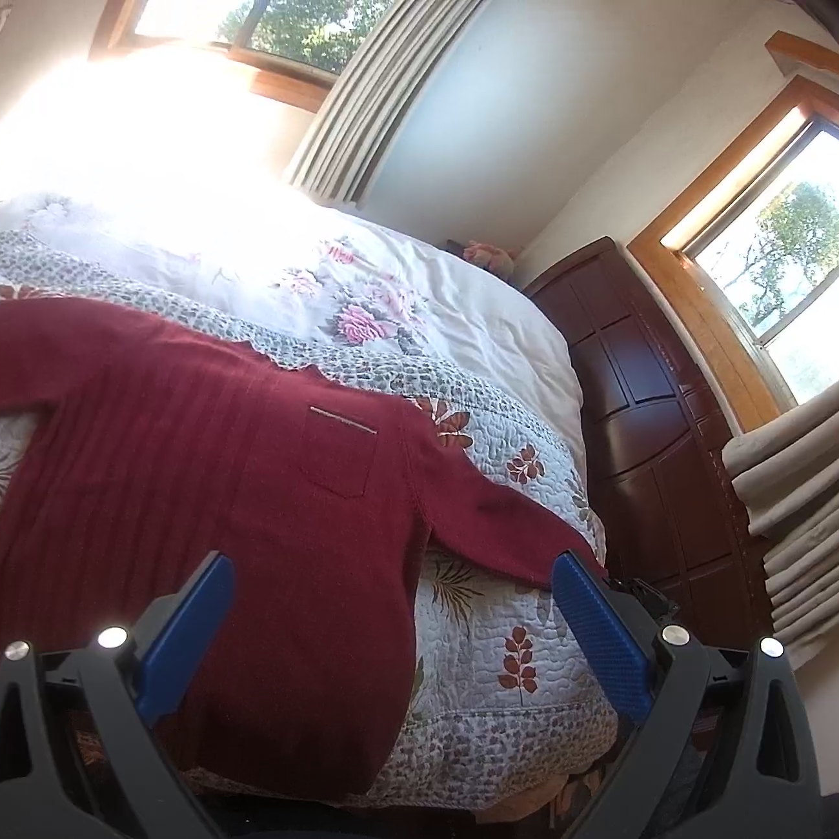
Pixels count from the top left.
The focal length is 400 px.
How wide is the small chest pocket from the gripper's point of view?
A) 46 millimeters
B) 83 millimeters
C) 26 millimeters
B
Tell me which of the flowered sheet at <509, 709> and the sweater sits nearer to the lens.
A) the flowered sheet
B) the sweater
B
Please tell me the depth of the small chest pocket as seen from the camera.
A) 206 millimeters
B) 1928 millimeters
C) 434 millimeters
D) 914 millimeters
C
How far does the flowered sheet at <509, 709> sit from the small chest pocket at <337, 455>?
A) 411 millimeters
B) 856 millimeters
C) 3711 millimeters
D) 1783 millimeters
A
